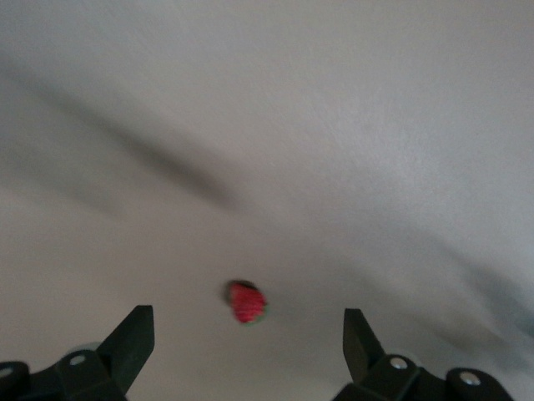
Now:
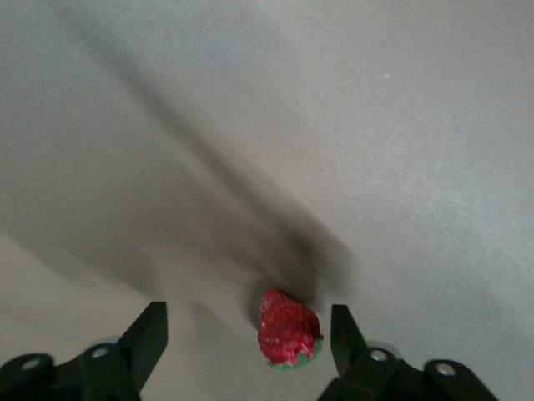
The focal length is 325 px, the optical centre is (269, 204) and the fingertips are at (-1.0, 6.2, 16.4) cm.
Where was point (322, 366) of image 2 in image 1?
[273, 320]
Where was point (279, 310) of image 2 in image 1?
[240, 294]
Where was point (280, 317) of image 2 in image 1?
[243, 300]
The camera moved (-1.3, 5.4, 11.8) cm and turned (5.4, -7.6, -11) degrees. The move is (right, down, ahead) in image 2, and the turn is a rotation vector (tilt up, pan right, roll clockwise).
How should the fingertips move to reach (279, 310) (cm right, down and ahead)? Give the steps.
Same point in image 1: (240, 294)
Lens distortion: small, but there's too little parallax to triangulate reliably
Depth by eye ≈ 14.8 cm
Right of the camera = (x − centre x) × depth ÷ focal length = (279 − 269) × 14.8 ÷ 325 = 0.5 cm
Down from the camera = (y − centre y) × depth ÷ focal length = (310 − 204) × 14.8 ÷ 325 = 4.8 cm
Offset = (right, down, depth) − fingertips = (0.5, 4.8, 14.8) − (-1.0, 6.2, 16.4) = (1.5, -1.4, -1.6) cm
Between the fingers? maybe
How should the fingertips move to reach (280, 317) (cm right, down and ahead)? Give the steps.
Same point in image 1: (243, 300)
Lens distortion: small, but there's too little parallax to triangulate reliably
Depth by eye ≈ 14.5 cm
Right of the camera = (x − centre x) × depth ÷ focal length = (280 − 269) × 14.5 ÷ 325 = 0.5 cm
Down from the camera = (y − centre y) × depth ÷ focal length = (317 − 204) × 14.5 ÷ 325 = 5.0 cm
Offset = (right, down, depth) − fingertips = (0.5, 5.0, 14.5) − (-1.0, 6.2, 16.4) = (1.5, -1.2, -1.9) cm
Between the fingers? maybe
